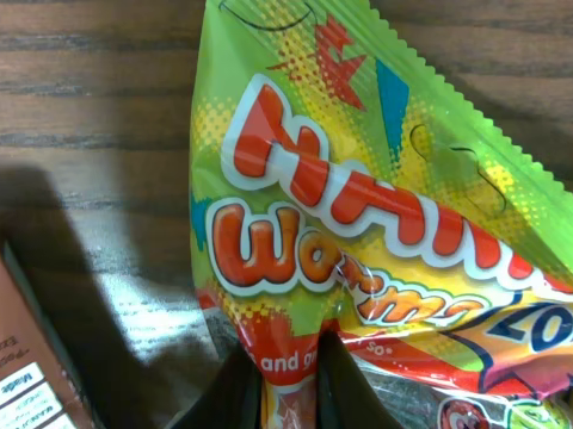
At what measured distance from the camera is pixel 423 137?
8.4cm

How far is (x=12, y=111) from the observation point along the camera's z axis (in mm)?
84

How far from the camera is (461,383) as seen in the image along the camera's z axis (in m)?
0.092

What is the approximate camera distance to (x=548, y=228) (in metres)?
0.086

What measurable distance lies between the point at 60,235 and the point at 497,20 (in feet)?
0.382

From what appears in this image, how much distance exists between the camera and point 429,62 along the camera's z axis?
9.1 centimetres

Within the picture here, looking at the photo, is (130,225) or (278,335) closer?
(278,335)

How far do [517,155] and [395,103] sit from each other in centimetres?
3.1

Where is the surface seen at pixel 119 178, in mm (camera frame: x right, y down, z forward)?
(-39, -9, 92)

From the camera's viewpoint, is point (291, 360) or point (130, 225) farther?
point (130, 225)

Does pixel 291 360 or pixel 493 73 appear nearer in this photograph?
pixel 291 360

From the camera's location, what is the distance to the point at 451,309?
8.5cm

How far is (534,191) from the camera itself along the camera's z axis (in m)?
0.086

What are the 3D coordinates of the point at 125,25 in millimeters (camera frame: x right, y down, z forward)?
(-34, -40, 81)

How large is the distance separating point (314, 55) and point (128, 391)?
0.341 ft

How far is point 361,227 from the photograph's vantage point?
0.076 m

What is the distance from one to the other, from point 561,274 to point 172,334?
0.323 feet

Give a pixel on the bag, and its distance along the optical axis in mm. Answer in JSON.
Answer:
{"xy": [380, 227], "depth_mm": 76}
